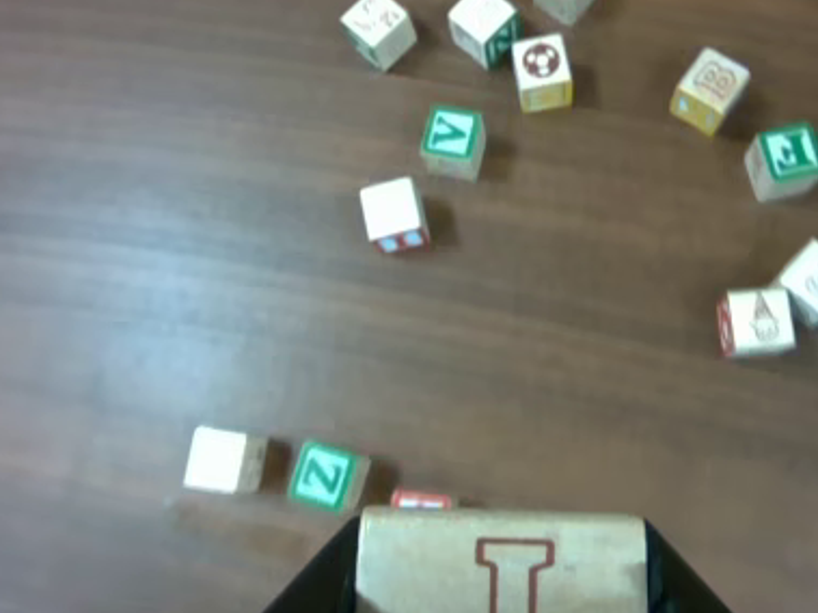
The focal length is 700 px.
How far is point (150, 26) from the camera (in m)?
0.46
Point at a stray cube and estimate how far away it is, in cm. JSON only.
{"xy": [380, 29], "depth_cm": 41.0}
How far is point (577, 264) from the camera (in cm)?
40.0
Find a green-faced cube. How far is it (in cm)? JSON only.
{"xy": [788, 165], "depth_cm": 37.1}
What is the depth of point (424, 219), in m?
0.40
